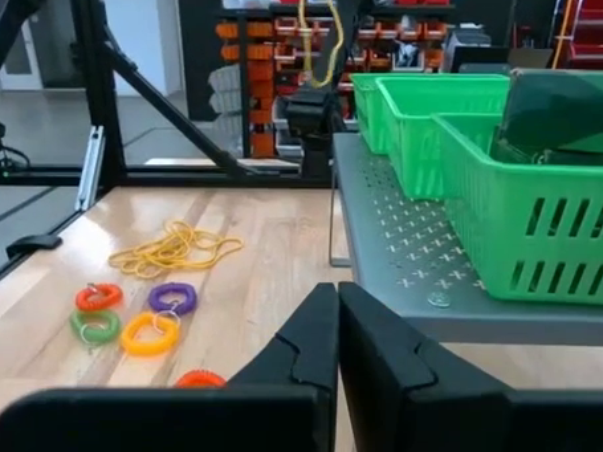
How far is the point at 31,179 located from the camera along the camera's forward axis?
0.763 meters

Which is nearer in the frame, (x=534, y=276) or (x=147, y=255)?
(x=534, y=276)

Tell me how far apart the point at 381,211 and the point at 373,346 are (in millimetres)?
189

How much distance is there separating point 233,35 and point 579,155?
9.517ft

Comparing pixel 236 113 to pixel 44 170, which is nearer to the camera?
pixel 44 170

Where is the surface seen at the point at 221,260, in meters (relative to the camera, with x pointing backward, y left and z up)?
(-0.518, 0.097, -0.042)

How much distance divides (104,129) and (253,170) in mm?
262

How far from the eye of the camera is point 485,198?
0.153m

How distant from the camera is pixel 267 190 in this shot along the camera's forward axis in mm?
748

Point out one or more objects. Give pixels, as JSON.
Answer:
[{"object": "band", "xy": [330, 45]}]

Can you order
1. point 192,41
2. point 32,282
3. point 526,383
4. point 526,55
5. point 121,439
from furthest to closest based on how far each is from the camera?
point 192,41
point 526,55
point 32,282
point 526,383
point 121,439

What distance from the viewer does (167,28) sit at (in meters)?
4.378

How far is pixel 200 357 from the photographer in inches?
14.23

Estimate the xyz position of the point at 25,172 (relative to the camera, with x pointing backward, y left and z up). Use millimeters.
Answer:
(-771, 508, 98)

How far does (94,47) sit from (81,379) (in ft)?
1.786

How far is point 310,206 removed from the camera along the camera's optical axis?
680 mm

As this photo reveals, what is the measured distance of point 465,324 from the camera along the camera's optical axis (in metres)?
0.160

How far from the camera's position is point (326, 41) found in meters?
0.744
